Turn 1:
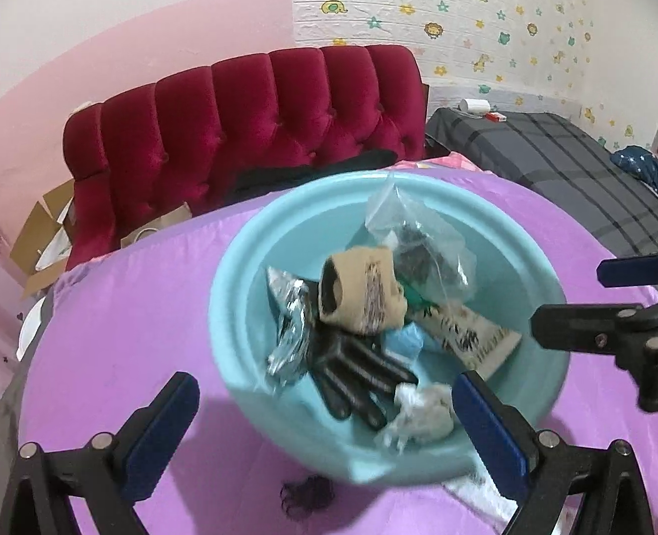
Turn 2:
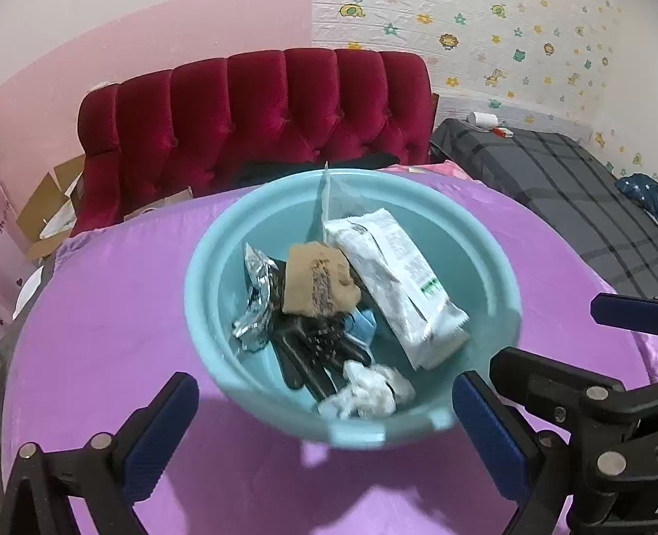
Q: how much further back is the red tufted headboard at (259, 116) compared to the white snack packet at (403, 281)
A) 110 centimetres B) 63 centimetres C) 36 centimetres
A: B
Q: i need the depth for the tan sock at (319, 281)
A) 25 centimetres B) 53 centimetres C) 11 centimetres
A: A
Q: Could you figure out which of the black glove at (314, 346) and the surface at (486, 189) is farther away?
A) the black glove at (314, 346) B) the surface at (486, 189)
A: B
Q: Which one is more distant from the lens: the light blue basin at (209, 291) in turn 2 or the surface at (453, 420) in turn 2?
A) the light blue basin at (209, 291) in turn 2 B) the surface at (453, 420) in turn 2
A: A
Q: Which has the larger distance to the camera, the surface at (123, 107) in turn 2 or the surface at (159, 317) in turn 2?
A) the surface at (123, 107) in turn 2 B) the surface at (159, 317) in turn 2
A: A
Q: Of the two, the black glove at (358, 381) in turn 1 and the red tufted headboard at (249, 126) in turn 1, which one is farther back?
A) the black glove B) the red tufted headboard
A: B
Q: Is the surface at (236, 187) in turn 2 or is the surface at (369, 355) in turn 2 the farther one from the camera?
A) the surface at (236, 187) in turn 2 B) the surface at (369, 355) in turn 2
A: A
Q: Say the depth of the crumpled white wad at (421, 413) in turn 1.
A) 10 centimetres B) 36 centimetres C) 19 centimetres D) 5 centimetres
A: C
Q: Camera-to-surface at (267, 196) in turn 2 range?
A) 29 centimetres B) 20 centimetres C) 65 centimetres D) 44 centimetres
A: A
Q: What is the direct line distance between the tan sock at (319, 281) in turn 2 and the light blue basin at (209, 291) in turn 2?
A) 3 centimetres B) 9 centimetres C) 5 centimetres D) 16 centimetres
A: B
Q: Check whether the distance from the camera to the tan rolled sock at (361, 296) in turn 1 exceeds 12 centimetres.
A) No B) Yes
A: B
